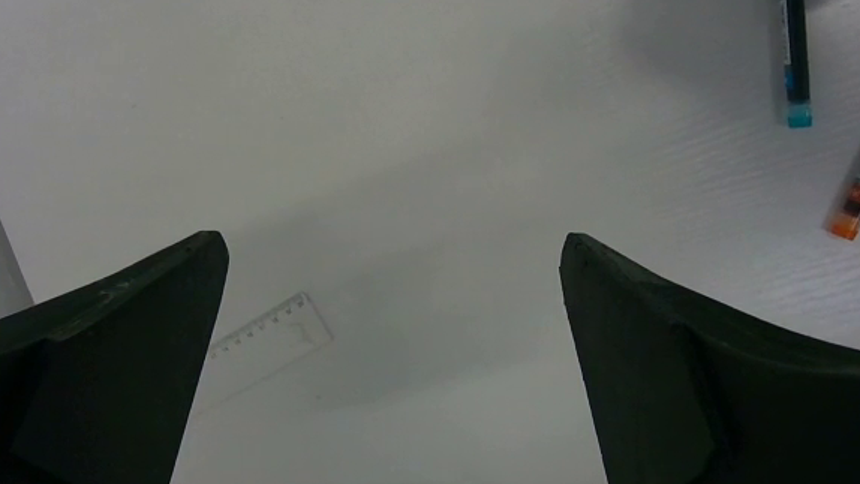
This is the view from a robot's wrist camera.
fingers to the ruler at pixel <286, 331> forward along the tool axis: 0.07 m
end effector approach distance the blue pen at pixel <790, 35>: 0.14 m
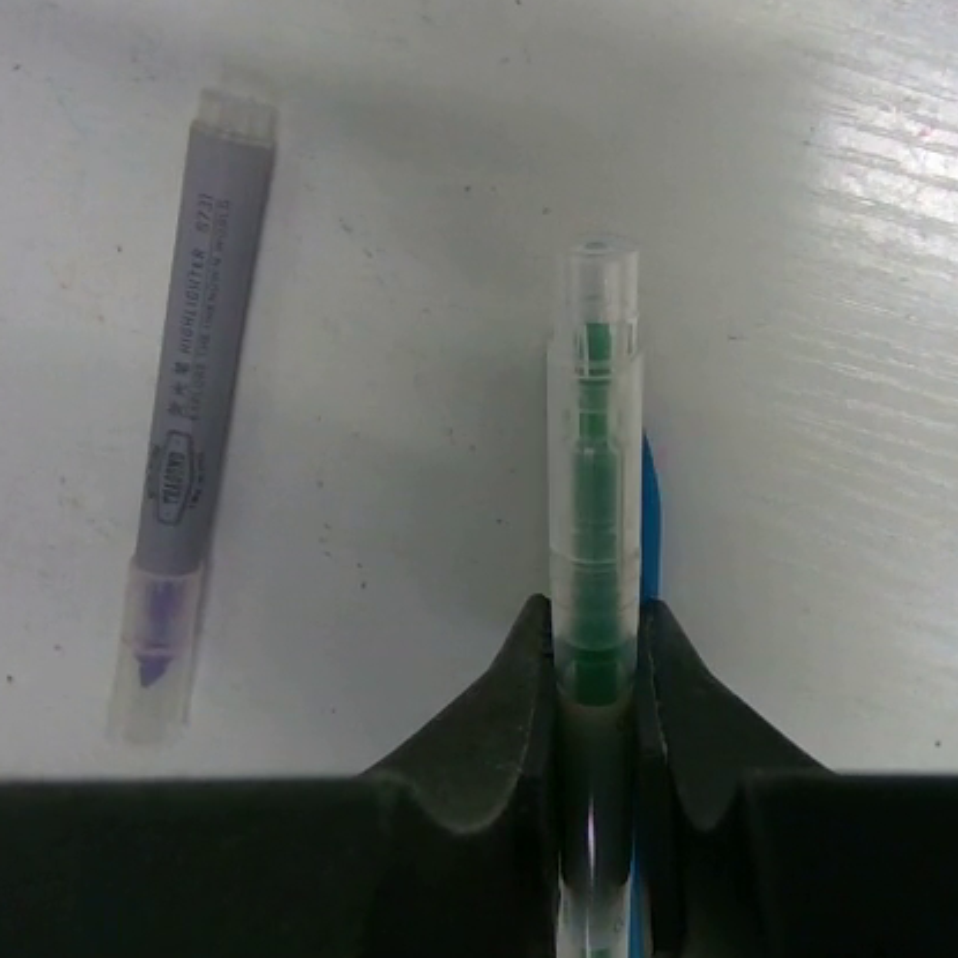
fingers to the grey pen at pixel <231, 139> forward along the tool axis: 0.05 m
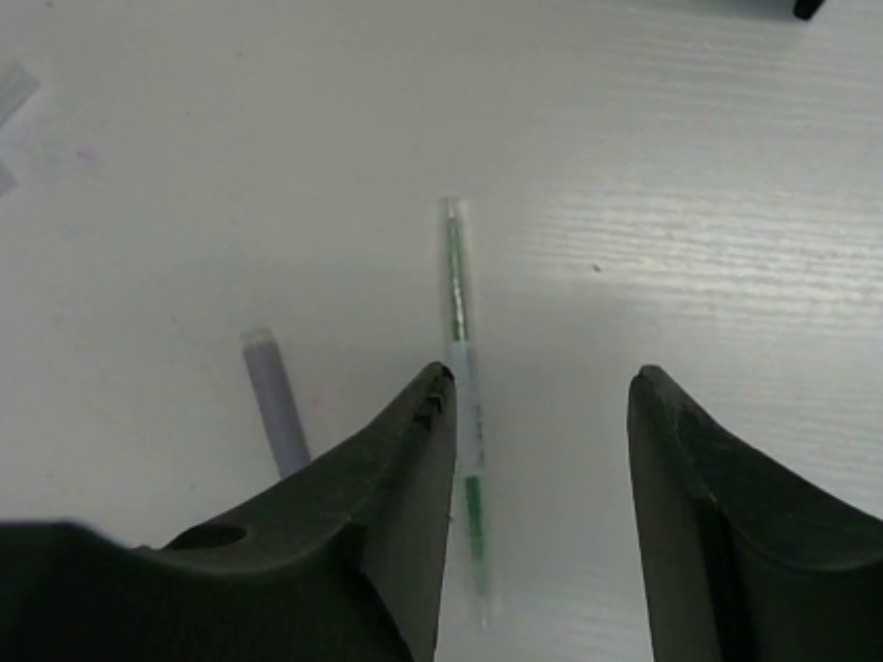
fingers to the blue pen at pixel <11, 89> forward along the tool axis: 0.17 m
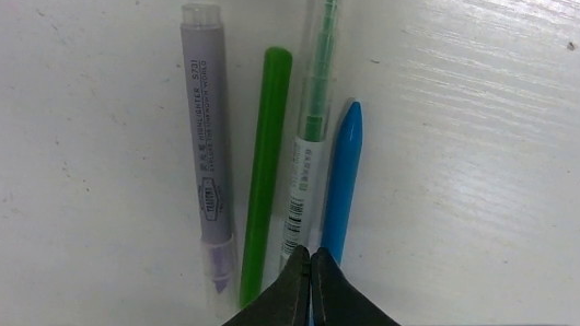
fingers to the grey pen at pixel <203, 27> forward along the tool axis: 0.04 m
